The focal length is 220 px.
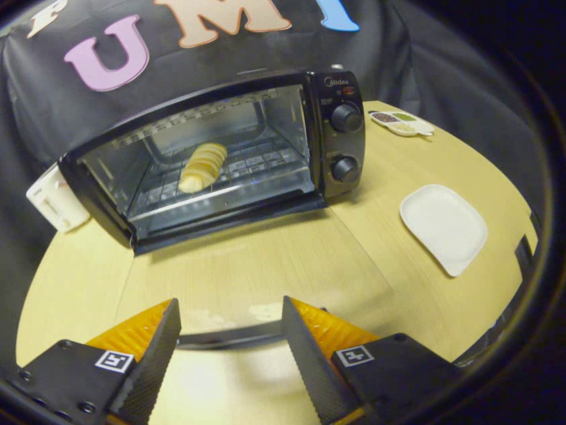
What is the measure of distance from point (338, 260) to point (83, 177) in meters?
0.304

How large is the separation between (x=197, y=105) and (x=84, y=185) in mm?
156

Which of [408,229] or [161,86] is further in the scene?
[161,86]

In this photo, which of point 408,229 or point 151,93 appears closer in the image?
point 408,229

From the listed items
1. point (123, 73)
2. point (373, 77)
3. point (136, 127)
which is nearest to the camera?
point (136, 127)

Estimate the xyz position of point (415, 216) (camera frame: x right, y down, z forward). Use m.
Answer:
(0.191, 0.005, 0.273)

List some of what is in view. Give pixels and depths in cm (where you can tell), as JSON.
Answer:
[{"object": "white box", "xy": [57, 201], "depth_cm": 28.3}, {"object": "small divided dish", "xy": [402, 122], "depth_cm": 48.2}, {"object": "white plate", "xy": [442, 227]}, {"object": "black toaster oven", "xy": [226, 156]}, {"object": "wooden table", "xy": [77, 291], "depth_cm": 22.8}]

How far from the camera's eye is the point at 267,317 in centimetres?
20.3

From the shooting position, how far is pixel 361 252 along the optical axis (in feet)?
0.817

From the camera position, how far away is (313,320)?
0.110 meters

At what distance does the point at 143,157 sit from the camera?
0.317 m

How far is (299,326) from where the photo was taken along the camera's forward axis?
0.340ft

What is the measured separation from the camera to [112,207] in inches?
7.83

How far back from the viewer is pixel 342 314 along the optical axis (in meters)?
0.197

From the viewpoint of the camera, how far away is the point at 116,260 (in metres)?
0.271

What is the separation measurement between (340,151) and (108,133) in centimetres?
25.3

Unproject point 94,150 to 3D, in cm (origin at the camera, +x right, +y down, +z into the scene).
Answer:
(-18.4, -7.7, 15.4)

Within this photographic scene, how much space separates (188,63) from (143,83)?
0.524 feet
